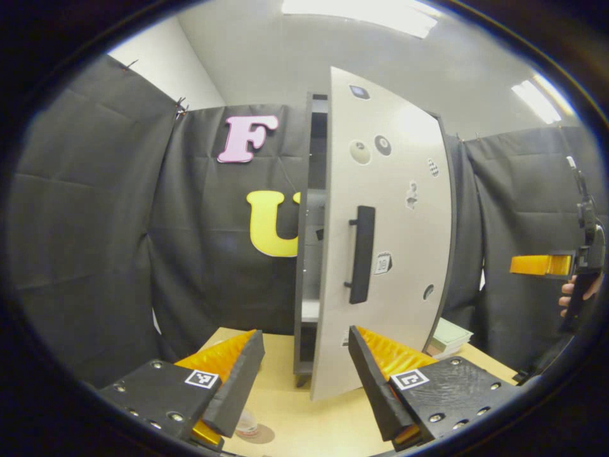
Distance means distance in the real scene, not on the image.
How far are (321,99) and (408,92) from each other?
1188mm

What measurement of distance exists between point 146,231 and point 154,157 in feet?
1.39

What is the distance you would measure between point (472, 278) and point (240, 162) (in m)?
1.48

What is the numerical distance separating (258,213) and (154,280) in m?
0.66

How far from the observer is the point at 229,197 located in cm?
87.7

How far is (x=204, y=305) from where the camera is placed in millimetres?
822

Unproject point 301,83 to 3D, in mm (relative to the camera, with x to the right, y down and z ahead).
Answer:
(-40, -1912, 1776)

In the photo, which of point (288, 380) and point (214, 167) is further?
point (214, 167)

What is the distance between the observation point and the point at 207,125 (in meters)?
0.88

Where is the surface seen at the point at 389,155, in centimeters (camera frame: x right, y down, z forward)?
(17.4, -17.2, 36.7)

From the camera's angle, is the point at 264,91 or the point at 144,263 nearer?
the point at 144,263

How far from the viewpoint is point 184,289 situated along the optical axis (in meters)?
0.81

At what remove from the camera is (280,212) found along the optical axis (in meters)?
0.89

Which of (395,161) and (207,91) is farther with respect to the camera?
(207,91)

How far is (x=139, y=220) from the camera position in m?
0.69

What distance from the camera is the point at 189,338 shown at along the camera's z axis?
0.79 metres

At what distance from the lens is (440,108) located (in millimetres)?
962

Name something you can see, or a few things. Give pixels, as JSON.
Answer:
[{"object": "wooden table", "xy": [294, 413]}, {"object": "cabinet", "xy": [304, 254]}, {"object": "small clear bottle", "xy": [246, 425]}, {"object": "black handle", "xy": [360, 254]}]
